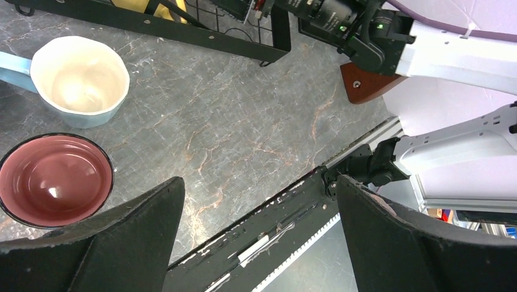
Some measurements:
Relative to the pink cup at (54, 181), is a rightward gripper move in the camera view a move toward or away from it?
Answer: Away from
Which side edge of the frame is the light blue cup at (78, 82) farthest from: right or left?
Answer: Right
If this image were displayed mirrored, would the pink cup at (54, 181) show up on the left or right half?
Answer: Right
